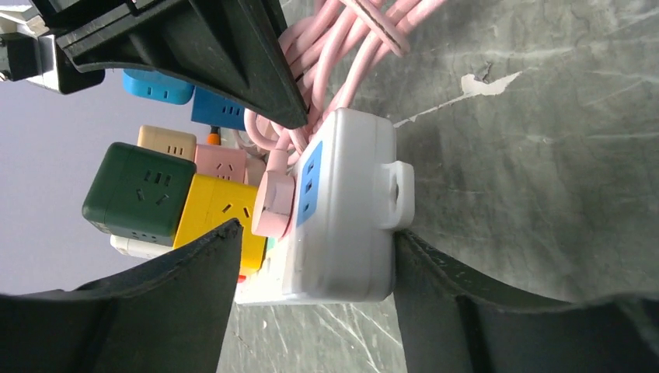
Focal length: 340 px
If this image were shown on a transparent display and viewed from its front, is the blue USB module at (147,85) to the right or left of the white power strip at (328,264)? Left.
If the arm was aimed at the white power strip but stopped at the blue USB module, on which side of its target did it miss, left or right? Left.
Suppose you skip the blue USB module except when it is farther from the camera than the white power strip. Do you skip the blue USB module? No.
Would the white power strip lead if the white power strip and the blue USB module got reeled in toward the camera together? Yes.
